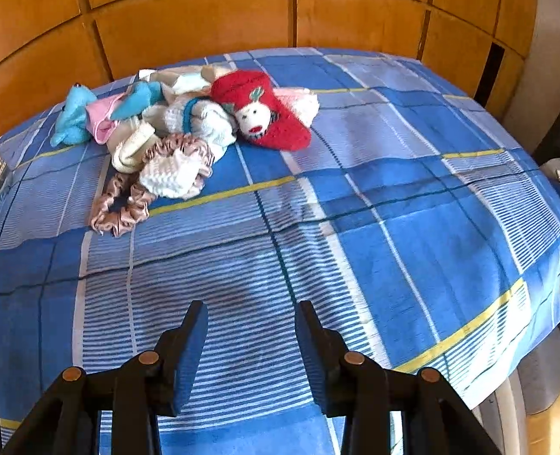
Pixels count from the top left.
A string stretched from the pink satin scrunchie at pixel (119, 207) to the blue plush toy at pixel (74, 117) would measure 14 centimetres.
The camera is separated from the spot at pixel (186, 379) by 8 centimetres.
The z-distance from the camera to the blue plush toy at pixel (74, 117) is 20 centimetres.
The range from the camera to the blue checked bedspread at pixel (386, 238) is 18 centimetres.
